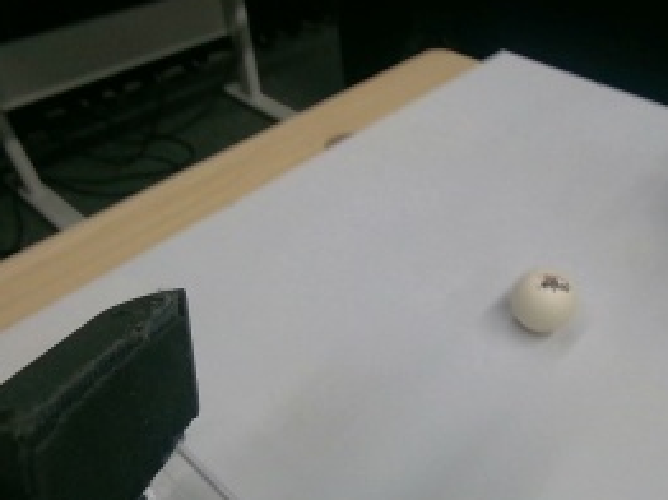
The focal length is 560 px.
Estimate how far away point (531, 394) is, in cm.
32.8
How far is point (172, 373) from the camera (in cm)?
7.7
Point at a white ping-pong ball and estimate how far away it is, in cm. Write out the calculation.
Location: (544, 292)
Edges: (522, 278), (565, 321)
Span in pixels = sqrt((565 - 522)^2 + (321 - 278)^2) = 61 px
Actual span: about 3.7 cm
Distance = focal length * actual span / span in pixels = 560 * 3.7 / 61 = 34.0 cm
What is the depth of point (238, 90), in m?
2.005
